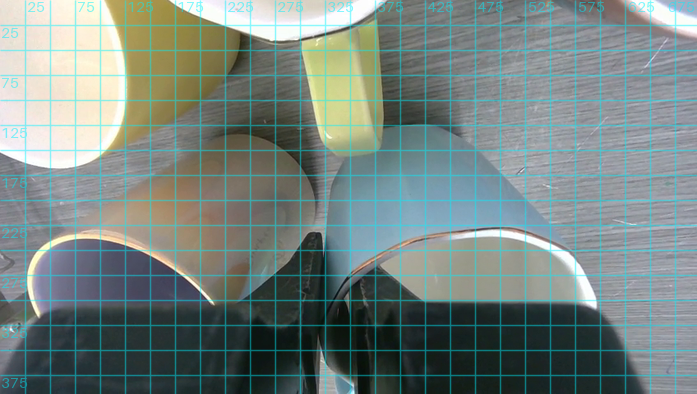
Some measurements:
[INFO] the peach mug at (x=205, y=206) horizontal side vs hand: Left
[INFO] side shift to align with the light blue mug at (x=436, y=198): 3.0 centimetres right
